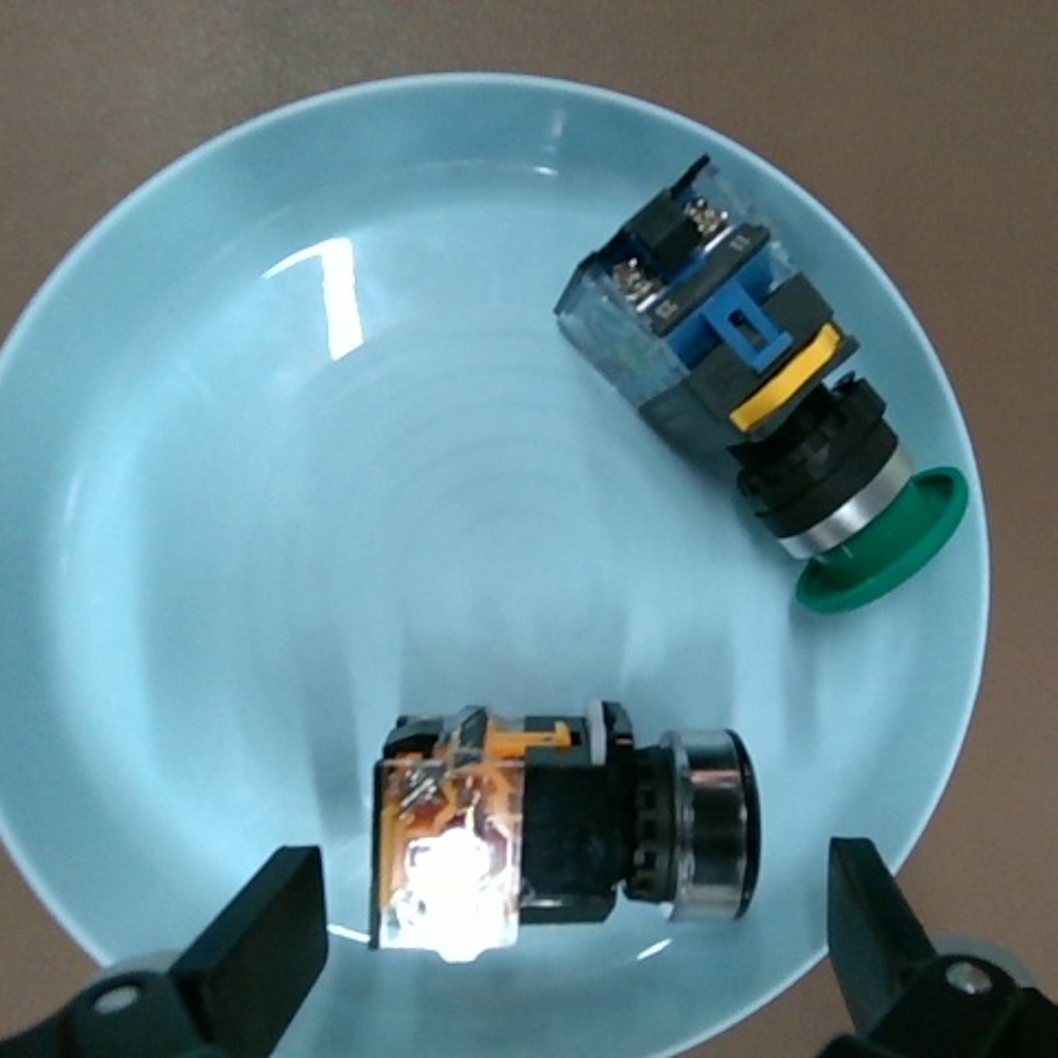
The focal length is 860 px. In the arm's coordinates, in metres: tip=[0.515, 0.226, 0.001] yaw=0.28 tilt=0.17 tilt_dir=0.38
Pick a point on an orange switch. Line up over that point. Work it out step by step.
Orange switch: pixel (565, 827)
Where the gripper would land: (581, 861)
Gap right in the picture ≈ -0.004 m
Gap up in the picture ≈ 0.014 m
Picture right, in the arm's axes = (cos(yaw), sin(yaw)) = (cos(0.28), sin(0.28)) = (0.961, 0.276)
Picture up, in the arm's axes = (-sin(yaw), cos(yaw)) = (-0.276, 0.961)
Move = gap right · picture right + gap up · picture up = -0.004 · (0.961, 0.276) + 0.014 · (-0.276, 0.961) = (-0.008, 0.012) m
Target = tip + move = (0.515, 0.226) + (-0.008, 0.012) = (0.507, 0.238) m
Length of the move = √((-0.008)² + 0.012²) = 0.014 m
Lined up before moving (within 0.02 m)? 0.014 < 0.02, so yes
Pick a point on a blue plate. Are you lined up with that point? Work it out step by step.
Blue plate: pixel (190, 574)
Where the gripper would land: (581, 861)
Gap right in the picture ≈ -0.071 m
Gap up in the picture ≈ 0.057 m
Picture right, in the arm's axes = (cos(yaw), sin(yaw)) = (cos(0.28), sin(0.28)) = (0.961, 0.276)
Picture up, in the arm's axes = (-sin(yaw), cos(yaw)) = (-0.276, 0.961)
Move = gap right · picture right + gap up · picture up = -0.071 · (0.961, 0.276) + 0.057 · (-0.276, 0.961) = (-0.084, 0.035) m
Target = tip + move = (0.515, 0.226) + (-0.084, 0.035) = (0.431, 0.261) m
Length of the move = √((-0.084)² + 0.035²) = 0.091 m
Lined up (within 0.02 m)? 0.091 ≥ 0.02, so no
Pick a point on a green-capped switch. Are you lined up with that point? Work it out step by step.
Green-capped switch: pixel (772, 397)
Where the gripper would land: (581, 861)
Gap right in the picture ≈ 0.031 m
Gap up in the picture ≈ 0.087 m
Picture right, in the arm's axes = (cos(yaw), sin(yaw)) = (cos(0.28), sin(0.28)) = (0.961, 0.276)
Picture up, in the arm's axes = (-sin(yaw), cos(yaw)) = (-0.276, 0.961)
Move = gap right · picture right + gap up · picture up = 0.031 · (0.961, 0.276) + 0.087 · (-0.276, 0.961) = (0.006, 0.092) m
Target = tip + move = (0.515, 0.226) + (0.006, 0.092) = (0.521, 0.318) m
Length of the move = √(0.006² + 0.092²) = 0.092 m
Lined up (within 0.02 m)? 0.092 ≥ 0.02, so no
